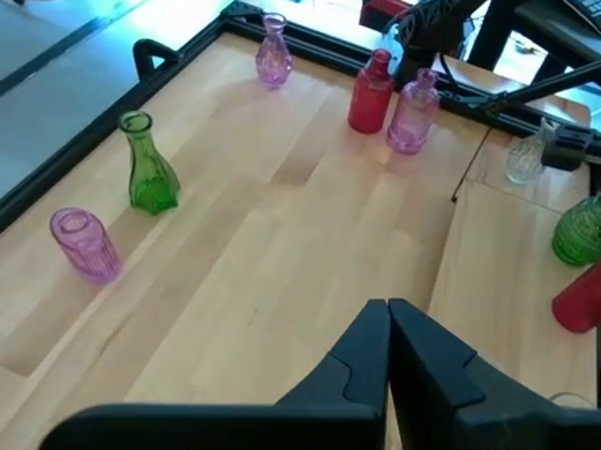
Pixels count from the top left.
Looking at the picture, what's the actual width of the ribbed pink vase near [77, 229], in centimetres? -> Close to 4.6 cm.
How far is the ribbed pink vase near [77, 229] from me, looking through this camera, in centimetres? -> Somewhere near 44.4 cm.
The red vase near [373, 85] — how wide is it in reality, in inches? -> Maybe 2.2 in.
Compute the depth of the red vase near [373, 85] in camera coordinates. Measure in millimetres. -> Maybe 661 mm.
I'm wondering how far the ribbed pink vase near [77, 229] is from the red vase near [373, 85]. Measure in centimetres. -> Around 44.6 cm.
